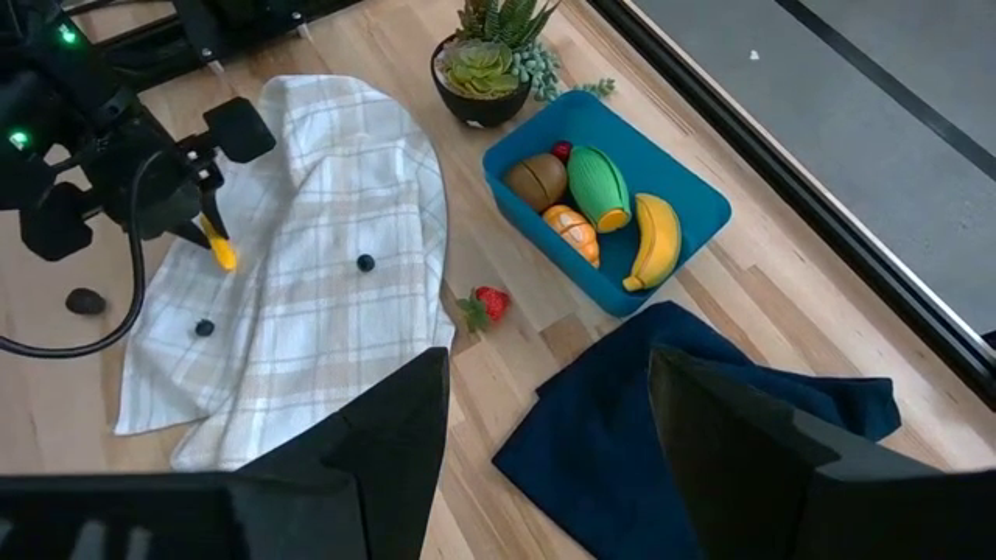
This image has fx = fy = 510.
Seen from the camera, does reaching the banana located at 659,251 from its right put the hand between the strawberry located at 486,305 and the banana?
no
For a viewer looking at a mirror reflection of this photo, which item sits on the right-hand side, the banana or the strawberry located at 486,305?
the strawberry
